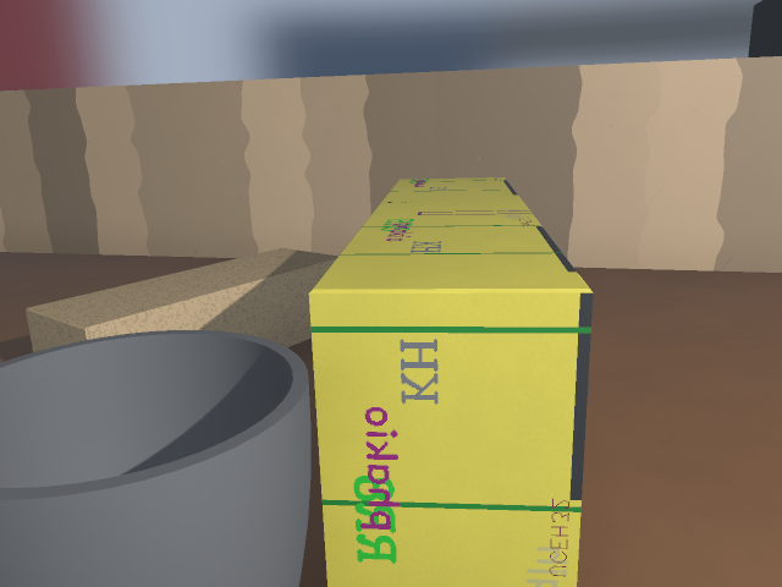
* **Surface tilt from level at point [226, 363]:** 89 deg
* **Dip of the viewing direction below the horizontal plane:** 15 deg
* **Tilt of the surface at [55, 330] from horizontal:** 90 deg
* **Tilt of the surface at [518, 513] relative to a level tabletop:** 90 deg
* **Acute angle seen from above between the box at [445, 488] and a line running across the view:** 85 deg
